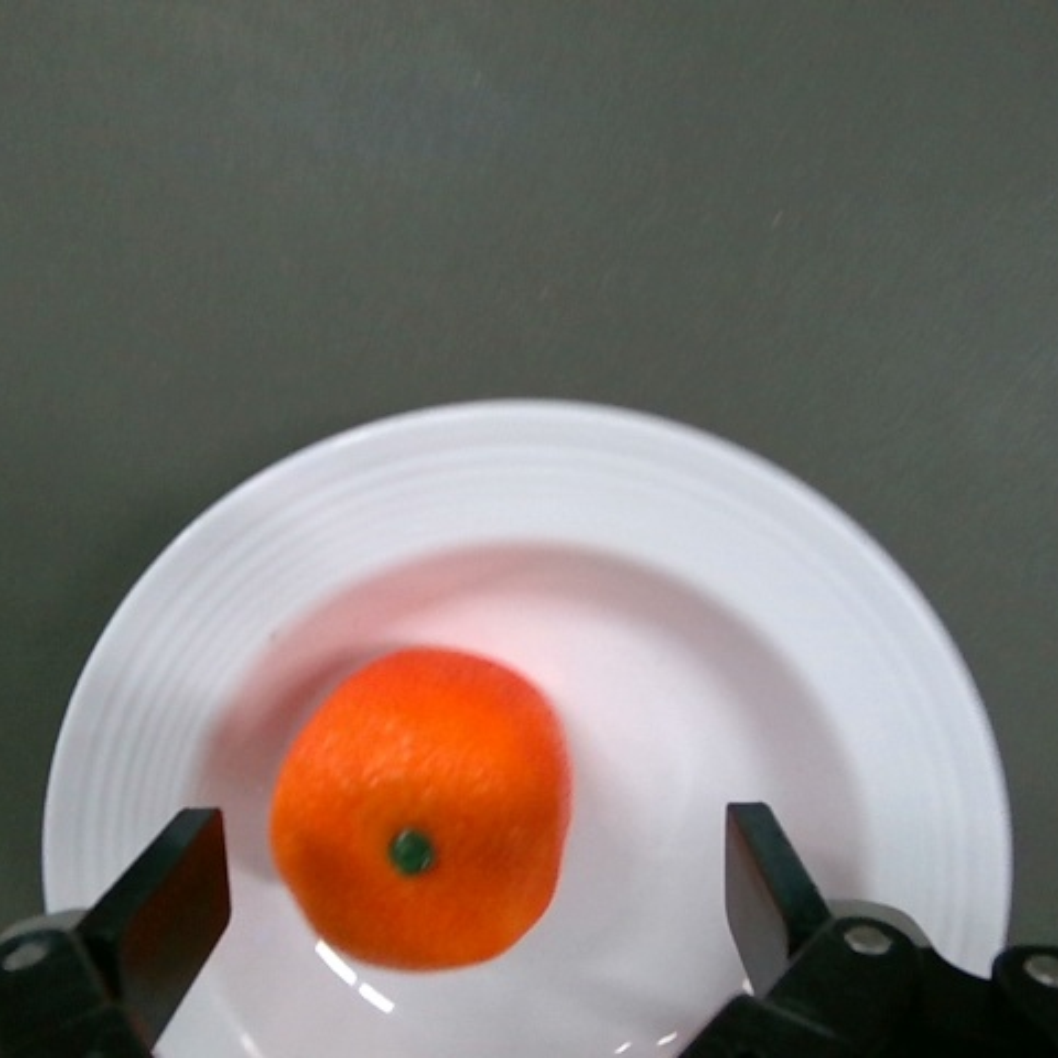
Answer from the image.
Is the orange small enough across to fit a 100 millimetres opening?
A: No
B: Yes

B

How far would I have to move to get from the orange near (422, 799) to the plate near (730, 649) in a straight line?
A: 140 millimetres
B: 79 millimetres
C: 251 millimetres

B

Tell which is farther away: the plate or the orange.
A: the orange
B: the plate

B

